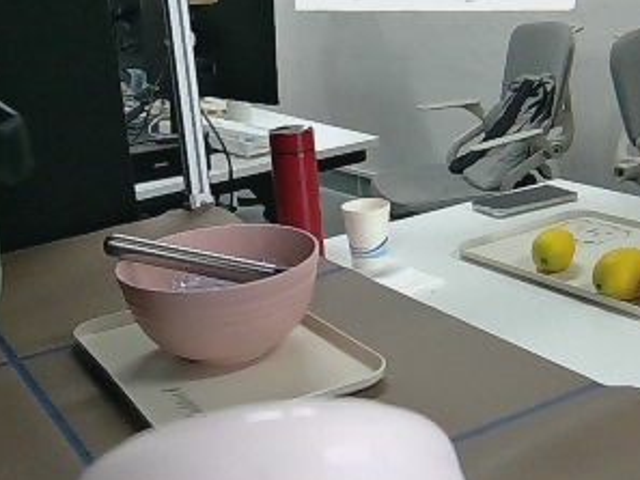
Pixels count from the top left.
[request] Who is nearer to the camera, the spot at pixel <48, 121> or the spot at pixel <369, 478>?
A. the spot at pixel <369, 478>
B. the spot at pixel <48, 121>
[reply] A.
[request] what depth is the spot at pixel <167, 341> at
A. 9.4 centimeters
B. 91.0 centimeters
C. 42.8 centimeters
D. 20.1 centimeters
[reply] B.
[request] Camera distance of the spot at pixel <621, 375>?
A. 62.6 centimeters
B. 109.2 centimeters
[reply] B.
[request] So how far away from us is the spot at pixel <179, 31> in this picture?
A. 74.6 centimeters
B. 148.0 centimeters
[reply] B.
